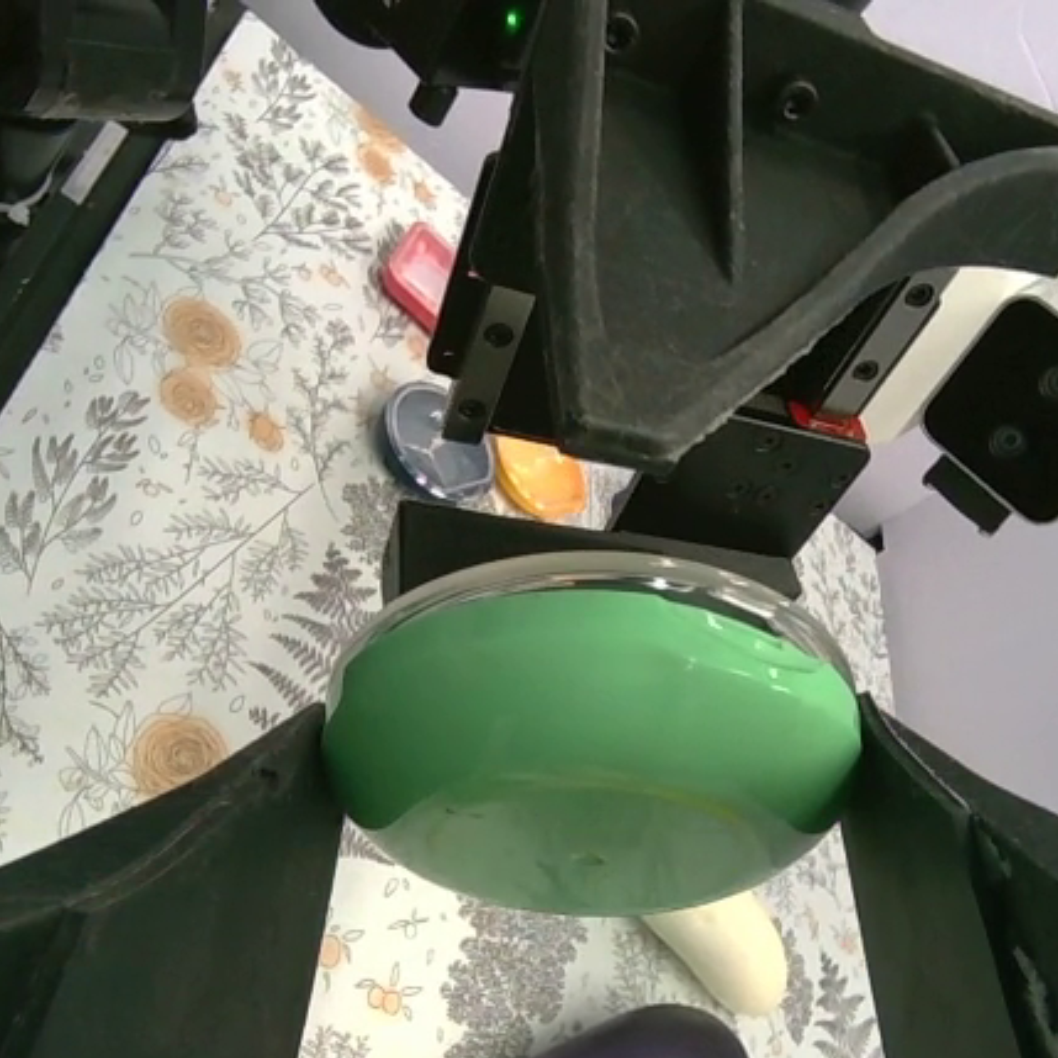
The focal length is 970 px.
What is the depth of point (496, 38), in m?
0.241
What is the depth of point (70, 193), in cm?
44.9
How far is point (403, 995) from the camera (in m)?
0.414
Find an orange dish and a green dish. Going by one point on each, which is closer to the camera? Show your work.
Orange dish: pixel (541, 479), depth ≈ 60.3 cm
Green dish: pixel (568, 733), depth ≈ 10.7 cm
Comparison: 10.7 < 60.3
Closer to the camera: green dish
